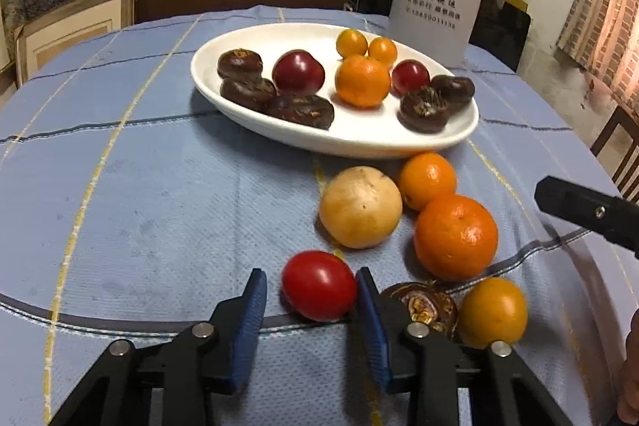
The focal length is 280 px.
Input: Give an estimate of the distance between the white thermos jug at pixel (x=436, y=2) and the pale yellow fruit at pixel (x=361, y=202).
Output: Estimated: 371 mm.
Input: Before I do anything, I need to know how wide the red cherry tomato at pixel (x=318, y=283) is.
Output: Somewhere near 30 mm.
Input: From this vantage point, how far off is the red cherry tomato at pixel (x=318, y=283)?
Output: It's 106 mm away.
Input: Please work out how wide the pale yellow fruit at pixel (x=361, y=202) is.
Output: Something like 41 mm.
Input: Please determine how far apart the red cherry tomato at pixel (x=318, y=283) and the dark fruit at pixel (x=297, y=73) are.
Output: Roughly 158 mm in a straight line.
